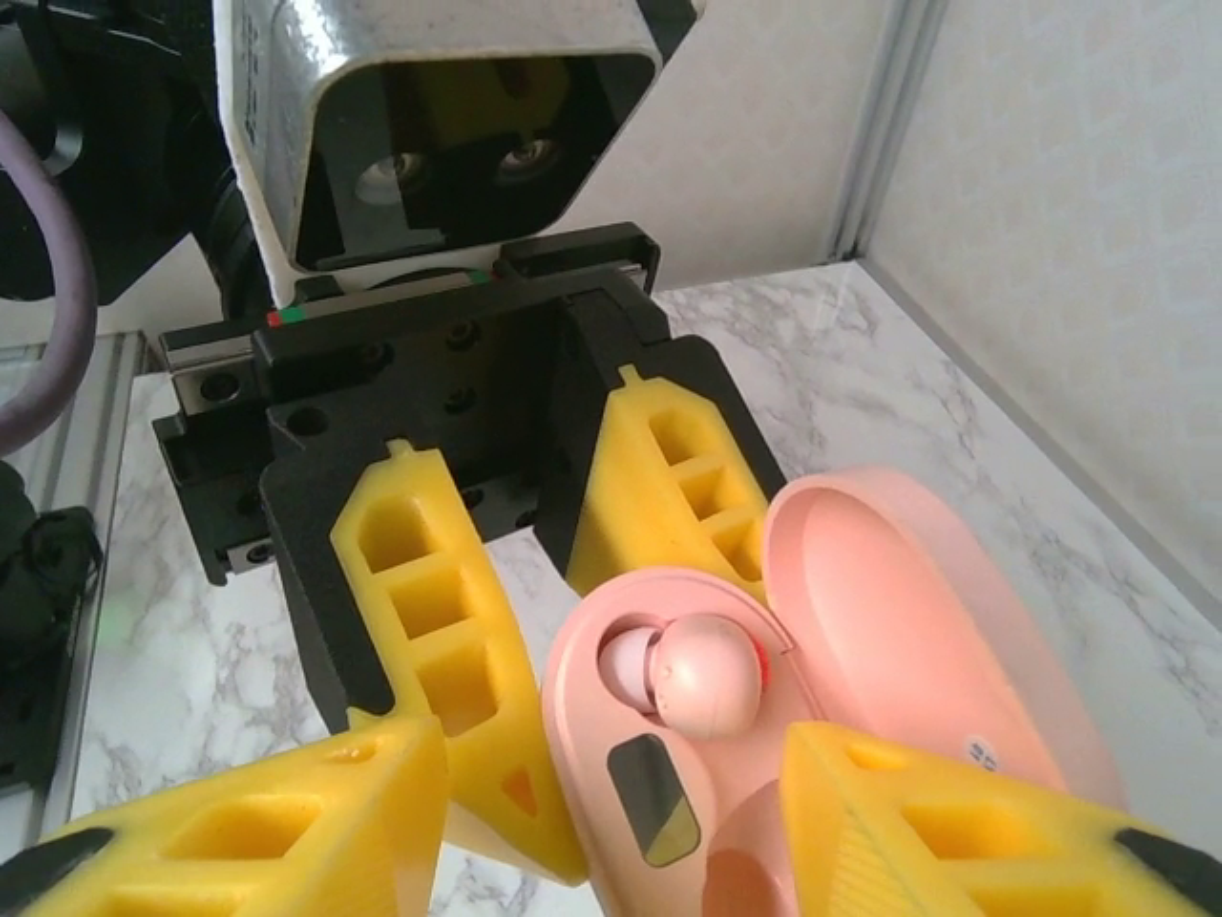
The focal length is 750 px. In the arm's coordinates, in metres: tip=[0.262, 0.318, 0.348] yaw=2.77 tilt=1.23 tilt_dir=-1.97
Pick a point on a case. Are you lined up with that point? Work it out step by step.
Case: pixel (648, 784)
Spot straight below the gripper: (617, 769)
Gap right in the picture ≈ 0.005 m
Gap up in the picture ≈ -0.001 m
Picture right, in the arm's axes = (cos(yaw), sin(yaw)) = (cos(2.77), sin(2.77)) = (-0.932, 0.363)
Picture up, in the arm's axes = (-sin(yaw), cos(yaw)) = (-0.363, -0.932)
Move = gap right × picture right + gap up × picture up = 0.005 × (-0.932, 0.363) + (-0.001) × (-0.363, -0.932) = (-0.004, 0.003) m
Goal = tip + move = (0.262, 0.318) + (-0.004, 0.003) = (0.258, 0.321) m
Length of the move = √((-0.004)² + 0.003²) = 0.005 m
Lined up (within 0.02 m)? 0.005 < 0.02, so yes
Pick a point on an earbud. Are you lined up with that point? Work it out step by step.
Earbud: pixel (707, 673)
Spot straight below the gripper: (617, 769)
Gap right in the picture ≈ 0.012 m
Gap up in the picture ≈ 0.010 m
Picture right, in the arm's axes = (cos(yaw), sin(yaw)) = (cos(2.77), sin(2.77)) = (-0.932, 0.363)
Picture up, in the arm's axes = (-sin(yaw), cos(yaw)) = (-0.363, -0.932)
Move = gap right × picture right + gap up × picture up = 0.012 × (-0.932, 0.363) + 0.010 × (-0.363, -0.932) = (-0.015, -0.005) m
Goal = tip + move = (0.262, 0.318) + (-0.015, -0.005) = (0.247, 0.313) m
Length of the move = √((-0.015)² + (-0.005)²) = 0.016 m
Lined up (within 0.02 m)? 0.016 < 0.02, so yes
